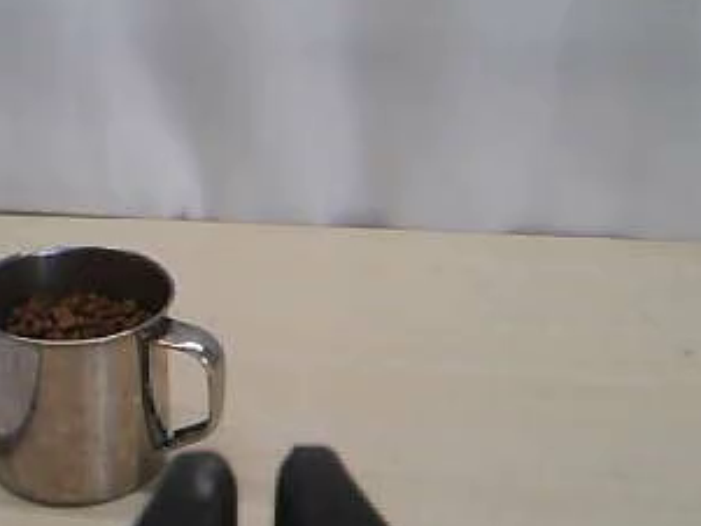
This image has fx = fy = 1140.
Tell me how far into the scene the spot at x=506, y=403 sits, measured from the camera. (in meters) Roughly 0.56 m
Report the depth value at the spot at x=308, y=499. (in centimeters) Roughly 10 cm
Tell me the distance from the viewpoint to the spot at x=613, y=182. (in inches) Roughly 28 in
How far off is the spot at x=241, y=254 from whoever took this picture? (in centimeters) Roughly 69 cm
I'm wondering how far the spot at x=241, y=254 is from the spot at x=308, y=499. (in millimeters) Roughly 590 mm
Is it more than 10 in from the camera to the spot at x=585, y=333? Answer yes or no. Yes
